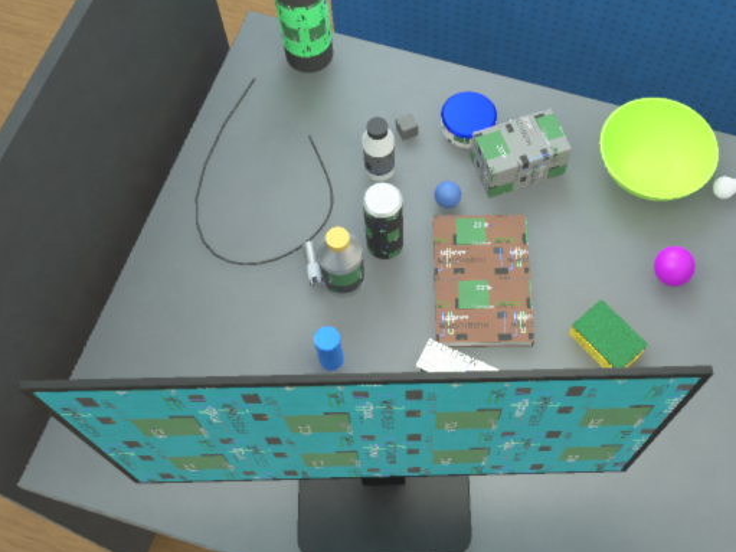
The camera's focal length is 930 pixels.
Q1. Please report the distance between the lens and the battery at [313, 264]. (Unit: m)
A1. approx. 1.33 m

Q2. how far away is point [506, 264] from the camera in this shot
(Unit: m)
A2. approx. 1.31 m

Q3. the depth at point [487, 124] in m?
A3. approx. 1.39 m

Q4. So is the cylinder at [329, 348] further from the camera than 1.6 m, would you say?
A4. no

Q5. Could you work out the distance between point [347, 384] and the ball at [447, 195] in m?
A5. approx. 0.60 m

